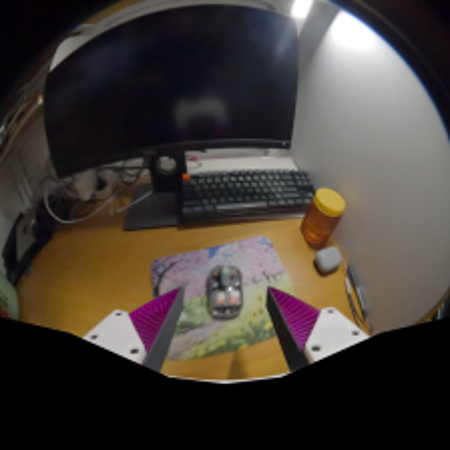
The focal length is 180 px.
how far is the large dark monitor from the camera along each axis (x right, y down, z forward)? give three numbers in mm.
Answer:
(-92, -236, 204)
In mm, what is the displacement from the camera's optical center to the small grey mouse? Use the axes x right, y down, z forward.
Answer:
(-2, 100, 284)
